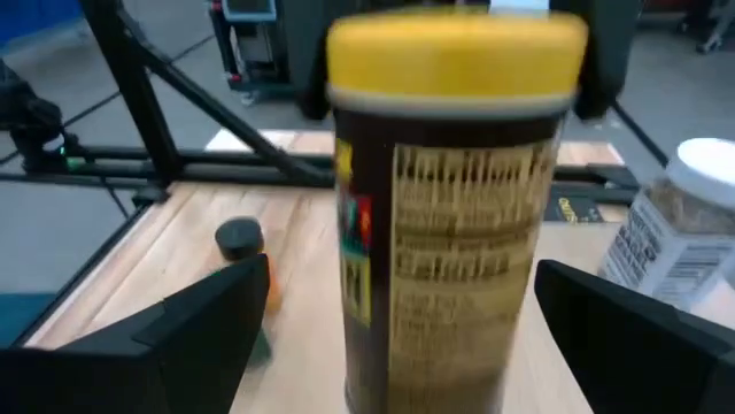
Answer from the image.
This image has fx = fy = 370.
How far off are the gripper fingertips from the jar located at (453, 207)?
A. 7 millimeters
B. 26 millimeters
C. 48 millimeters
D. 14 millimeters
C. 48 millimeters
